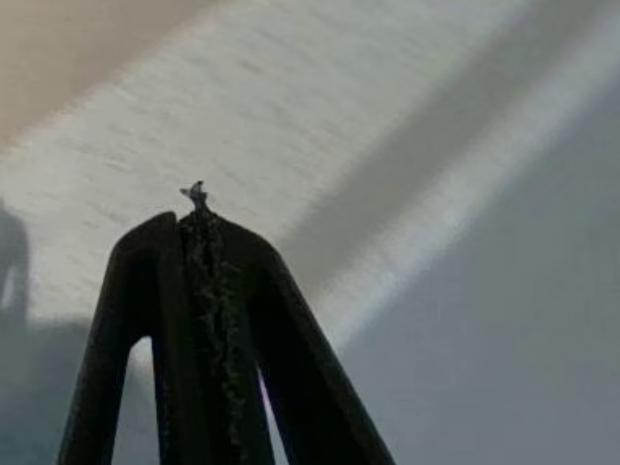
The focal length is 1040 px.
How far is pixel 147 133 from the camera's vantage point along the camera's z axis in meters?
0.325

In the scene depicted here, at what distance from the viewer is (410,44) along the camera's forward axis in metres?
0.339

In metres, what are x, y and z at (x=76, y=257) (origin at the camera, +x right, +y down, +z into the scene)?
(-0.072, 0.008, 0.315)

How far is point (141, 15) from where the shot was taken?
316 millimetres

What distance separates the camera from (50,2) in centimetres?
29.7

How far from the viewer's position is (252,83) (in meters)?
0.343

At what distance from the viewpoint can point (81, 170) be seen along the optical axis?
1.025 ft

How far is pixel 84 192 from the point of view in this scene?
0.315 metres

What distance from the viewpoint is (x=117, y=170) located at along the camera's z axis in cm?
32.0

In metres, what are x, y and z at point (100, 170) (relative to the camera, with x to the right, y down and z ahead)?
(-0.064, -0.019, 0.317)

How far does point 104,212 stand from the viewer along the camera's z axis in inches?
12.57
